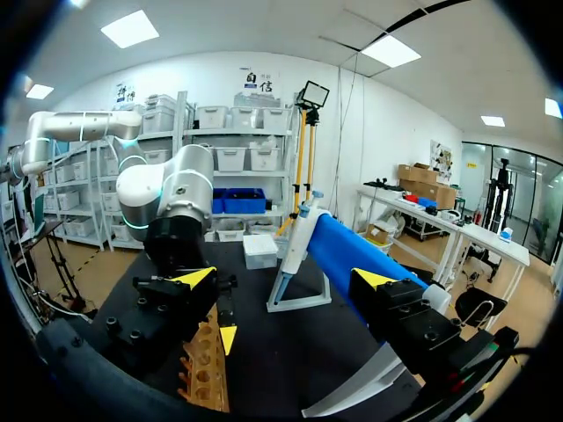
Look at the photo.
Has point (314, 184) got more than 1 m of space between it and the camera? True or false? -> True.
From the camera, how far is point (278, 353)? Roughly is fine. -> 0.3 m.
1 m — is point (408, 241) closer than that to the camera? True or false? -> False.
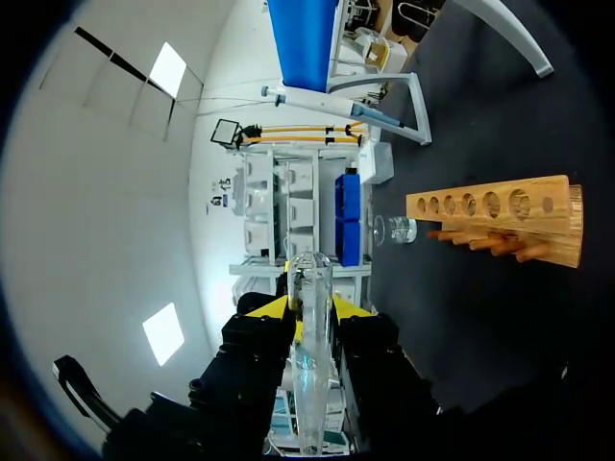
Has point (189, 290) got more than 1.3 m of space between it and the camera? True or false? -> True.
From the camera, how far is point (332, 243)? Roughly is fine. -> 2.4 m.
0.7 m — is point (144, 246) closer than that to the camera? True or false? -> False.
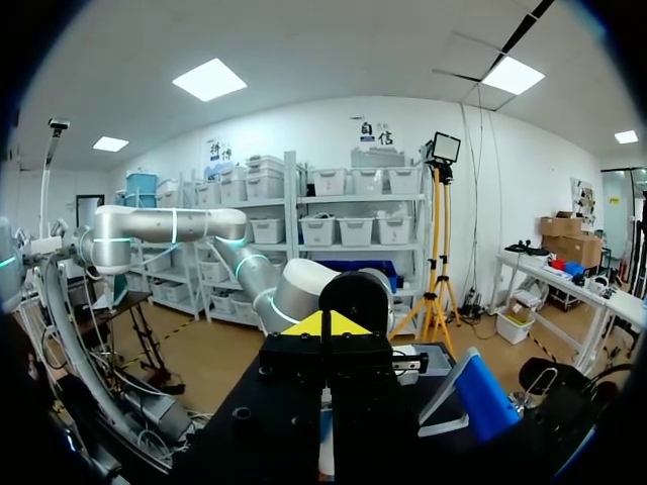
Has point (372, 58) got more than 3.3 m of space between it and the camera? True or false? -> False.
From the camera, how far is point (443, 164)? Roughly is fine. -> 1.5 m.
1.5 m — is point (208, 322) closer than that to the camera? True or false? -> False.
